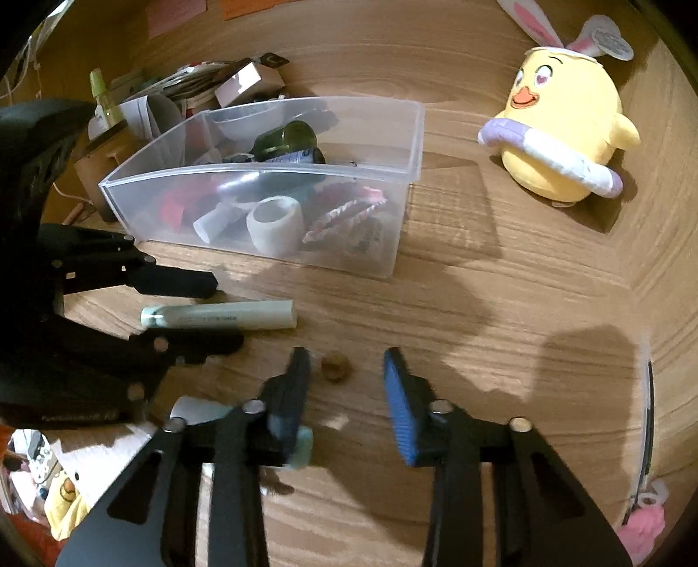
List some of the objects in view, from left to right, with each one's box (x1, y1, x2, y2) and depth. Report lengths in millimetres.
1. clear plastic bin: [100, 97, 424, 277], 130 mm
2. small white box: [216, 62, 285, 108], 248 mm
3. white tape roll: [247, 196, 305, 257], 151 mm
4. dark green bottle: [251, 120, 317, 162], 214 mm
5. small brown ball: [321, 351, 352, 383], 131 mm

